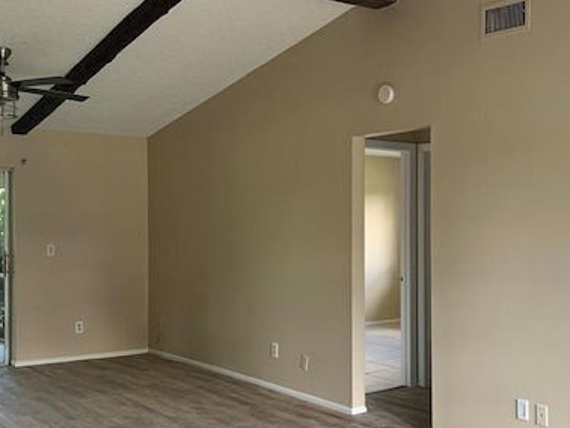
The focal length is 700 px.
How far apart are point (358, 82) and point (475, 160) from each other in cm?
129

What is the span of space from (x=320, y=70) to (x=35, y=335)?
4.22 metres

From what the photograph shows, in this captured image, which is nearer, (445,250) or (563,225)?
(563,225)

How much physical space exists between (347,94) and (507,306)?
2.08 meters

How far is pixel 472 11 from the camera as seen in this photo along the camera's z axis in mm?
4349

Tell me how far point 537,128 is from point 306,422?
8.65ft

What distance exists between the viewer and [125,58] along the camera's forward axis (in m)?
5.89

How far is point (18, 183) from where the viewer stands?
24.5 ft

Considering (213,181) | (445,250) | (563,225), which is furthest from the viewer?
(213,181)

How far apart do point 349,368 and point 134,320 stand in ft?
11.8

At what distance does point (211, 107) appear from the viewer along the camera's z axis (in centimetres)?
692

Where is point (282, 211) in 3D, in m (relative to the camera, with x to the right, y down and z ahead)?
(-0.01, -0.02, 5.92)

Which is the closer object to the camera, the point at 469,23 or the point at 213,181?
the point at 469,23

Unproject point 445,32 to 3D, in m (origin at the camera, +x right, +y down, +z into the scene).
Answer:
(1.05, -1.19, 4.52)

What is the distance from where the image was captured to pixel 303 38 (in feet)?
18.8

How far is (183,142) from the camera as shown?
293 inches

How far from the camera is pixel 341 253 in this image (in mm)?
5320

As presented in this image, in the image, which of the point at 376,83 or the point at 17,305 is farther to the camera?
the point at 17,305

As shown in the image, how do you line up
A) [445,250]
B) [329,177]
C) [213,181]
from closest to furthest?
[445,250] < [329,177] < [213,181]

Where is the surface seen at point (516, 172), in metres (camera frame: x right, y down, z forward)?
(1.37, -0.25, 4.05)

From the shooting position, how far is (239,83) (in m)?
6.50

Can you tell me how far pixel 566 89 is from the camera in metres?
3.79

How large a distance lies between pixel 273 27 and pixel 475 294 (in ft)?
8.69
